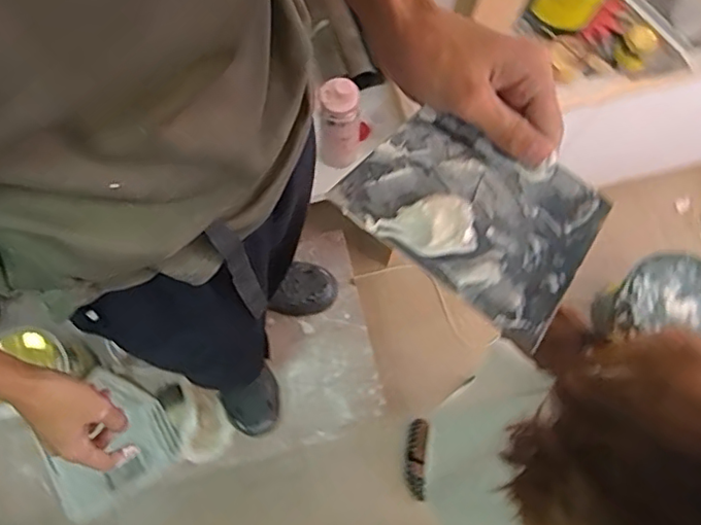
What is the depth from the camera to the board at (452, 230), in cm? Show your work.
Edge pixels: (375, 147), (567, 291)
Physical size across the line of sight ≈ 13.8 cm
Size in pixels = √((567 - 375)² + (291 - 147)²) = 240 px
Focal length ≈ 600 px
Distance = focal length · physical size / size in pixels = 600 · 13.8 / 240 = 34.5 cm
